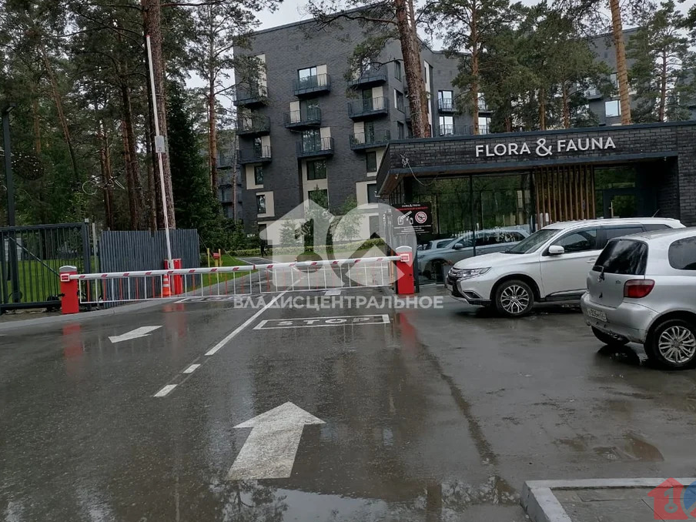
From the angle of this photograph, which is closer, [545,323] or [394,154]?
[545,323]

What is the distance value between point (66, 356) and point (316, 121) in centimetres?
4180

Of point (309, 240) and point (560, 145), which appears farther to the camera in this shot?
point (309, 240)

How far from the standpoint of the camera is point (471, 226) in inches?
720

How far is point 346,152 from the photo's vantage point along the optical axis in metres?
50.4

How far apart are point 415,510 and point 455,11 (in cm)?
2939

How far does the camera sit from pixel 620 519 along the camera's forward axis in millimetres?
3683

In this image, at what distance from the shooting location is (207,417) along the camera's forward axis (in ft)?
21.0

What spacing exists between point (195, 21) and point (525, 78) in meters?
15.6

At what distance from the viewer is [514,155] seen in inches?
686

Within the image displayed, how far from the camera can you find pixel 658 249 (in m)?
7.75

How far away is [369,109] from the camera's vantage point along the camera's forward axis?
48.4m

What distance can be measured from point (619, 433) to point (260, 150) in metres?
49.5

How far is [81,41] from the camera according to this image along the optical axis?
85.8 ft

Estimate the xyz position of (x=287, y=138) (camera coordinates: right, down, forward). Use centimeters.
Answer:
(-505, -1026, 5208)

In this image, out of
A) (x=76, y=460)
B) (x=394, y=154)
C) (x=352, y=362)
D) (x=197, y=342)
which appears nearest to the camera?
(x=76, y=460)

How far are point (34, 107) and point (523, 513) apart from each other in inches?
1836

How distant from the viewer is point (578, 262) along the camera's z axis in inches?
477

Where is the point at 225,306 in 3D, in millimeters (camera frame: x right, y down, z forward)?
(-3268, 1223, 16758)

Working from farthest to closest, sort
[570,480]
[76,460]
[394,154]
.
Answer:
1. [394,154]
2. [76,460]
3. [570,480]

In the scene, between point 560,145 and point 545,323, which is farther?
point 560,145

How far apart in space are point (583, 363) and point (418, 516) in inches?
196

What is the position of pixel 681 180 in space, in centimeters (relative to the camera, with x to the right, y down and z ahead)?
(915, -221, 1730)
